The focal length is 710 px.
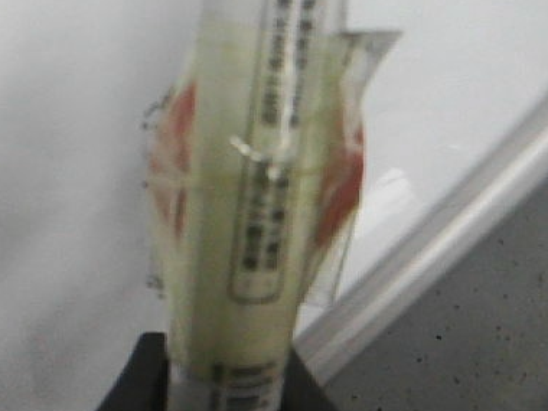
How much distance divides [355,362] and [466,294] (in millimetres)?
841

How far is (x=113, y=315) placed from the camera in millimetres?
181

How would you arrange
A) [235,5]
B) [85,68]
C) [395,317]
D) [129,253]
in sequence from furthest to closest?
[395,317], [129,253], [85,68], [235,5]

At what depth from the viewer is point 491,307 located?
1011mm

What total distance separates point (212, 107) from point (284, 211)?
0.044 feet

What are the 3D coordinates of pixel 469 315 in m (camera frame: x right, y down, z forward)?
(0.268, 0.151, 1.017)

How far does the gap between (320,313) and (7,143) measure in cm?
10.4

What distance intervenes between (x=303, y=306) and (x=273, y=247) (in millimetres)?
133

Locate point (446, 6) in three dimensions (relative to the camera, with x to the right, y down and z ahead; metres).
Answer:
(0.041, -0.048, 0.173)

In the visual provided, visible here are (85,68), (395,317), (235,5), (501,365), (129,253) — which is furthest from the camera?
(501,365)

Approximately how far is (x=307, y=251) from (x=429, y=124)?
11.2 centimetres

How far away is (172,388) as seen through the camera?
0.091 metres

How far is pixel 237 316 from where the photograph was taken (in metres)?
0.079

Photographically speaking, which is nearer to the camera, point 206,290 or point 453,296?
point 206,290

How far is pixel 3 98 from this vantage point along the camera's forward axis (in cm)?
14.1

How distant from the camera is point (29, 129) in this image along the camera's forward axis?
0.147m

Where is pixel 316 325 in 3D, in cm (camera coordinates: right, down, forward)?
(1.2, 3.5, 21.1)

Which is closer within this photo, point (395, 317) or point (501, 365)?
point (395, 317)

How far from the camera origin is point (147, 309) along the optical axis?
0.184 meters

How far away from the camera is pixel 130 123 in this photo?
0.511ft

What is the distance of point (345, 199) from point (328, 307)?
0.364 ft

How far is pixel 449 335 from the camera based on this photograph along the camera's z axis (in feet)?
3.347
